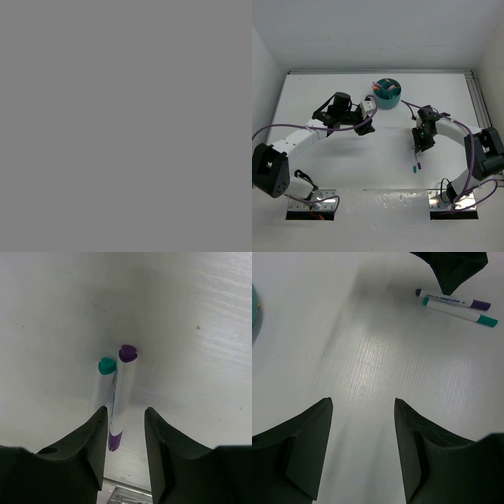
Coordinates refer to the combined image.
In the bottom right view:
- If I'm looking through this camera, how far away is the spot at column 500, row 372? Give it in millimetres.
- Somewhere near 327 mm.
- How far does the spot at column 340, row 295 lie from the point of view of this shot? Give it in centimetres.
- Depth: 33.0 cm.
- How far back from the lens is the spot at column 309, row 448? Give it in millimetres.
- Roughly 99 mm from the viewpoint.
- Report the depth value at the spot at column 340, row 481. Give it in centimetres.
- I'd say 28.2 cm.
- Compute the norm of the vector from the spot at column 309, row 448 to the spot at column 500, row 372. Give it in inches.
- Just about 12.7 in.
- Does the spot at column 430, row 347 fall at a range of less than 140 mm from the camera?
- No
